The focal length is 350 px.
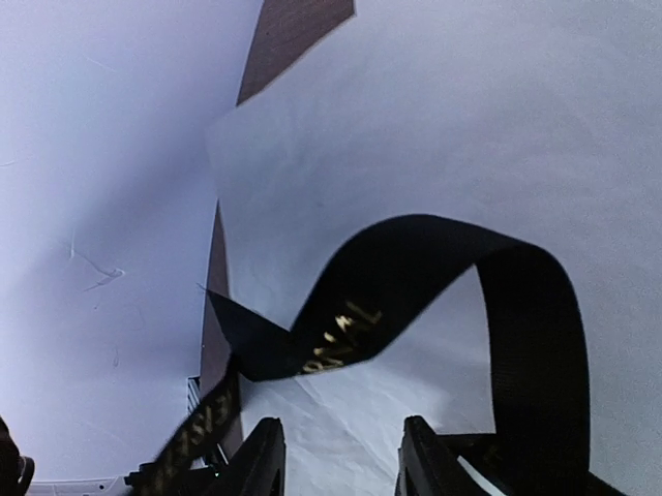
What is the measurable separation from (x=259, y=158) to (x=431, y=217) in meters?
0.238

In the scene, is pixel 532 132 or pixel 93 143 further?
pixel 93 143

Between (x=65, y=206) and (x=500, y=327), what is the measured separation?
1.748 feet

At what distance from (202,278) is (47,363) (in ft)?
1.057

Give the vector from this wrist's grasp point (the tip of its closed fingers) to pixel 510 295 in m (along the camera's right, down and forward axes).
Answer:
(0.073, -0.033, 0.045)

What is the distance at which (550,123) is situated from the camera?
0.124 m

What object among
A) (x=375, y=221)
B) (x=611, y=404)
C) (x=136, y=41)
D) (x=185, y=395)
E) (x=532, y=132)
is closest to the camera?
(x=611, y=404)

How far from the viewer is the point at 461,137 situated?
16.3cm

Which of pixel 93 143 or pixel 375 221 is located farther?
pixel 93 143

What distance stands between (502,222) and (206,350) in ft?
1.562

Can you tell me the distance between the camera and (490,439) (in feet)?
0.427

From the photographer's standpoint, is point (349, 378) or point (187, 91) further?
point (187, 91)

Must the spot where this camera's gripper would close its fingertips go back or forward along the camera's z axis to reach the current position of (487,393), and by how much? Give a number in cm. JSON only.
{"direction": "forward", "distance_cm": 5.0}

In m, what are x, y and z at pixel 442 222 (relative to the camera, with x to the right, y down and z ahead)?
(0.053, -0.012, 0.170)

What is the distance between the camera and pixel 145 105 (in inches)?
16.79

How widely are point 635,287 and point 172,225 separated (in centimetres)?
54.3

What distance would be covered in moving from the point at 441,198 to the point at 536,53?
8.8cm

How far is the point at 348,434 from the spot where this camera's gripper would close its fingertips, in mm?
152

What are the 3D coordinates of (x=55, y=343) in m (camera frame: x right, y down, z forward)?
(-0.456, 0.159, 0.427)

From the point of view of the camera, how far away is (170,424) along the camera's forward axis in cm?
59.5

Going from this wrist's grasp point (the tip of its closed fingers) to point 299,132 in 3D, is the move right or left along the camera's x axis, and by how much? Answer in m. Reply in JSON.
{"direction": "left", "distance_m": 0.033}

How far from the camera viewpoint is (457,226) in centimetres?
16.3

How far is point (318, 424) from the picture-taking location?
249 mm

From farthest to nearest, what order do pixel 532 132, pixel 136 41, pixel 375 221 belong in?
pixel 136 41, pixel 375 221, pixel 532 132

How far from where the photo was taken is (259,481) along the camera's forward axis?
69 mm

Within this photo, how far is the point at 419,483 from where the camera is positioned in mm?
73

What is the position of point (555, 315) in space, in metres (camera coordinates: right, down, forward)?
(0.088, 0.028, 0.119)
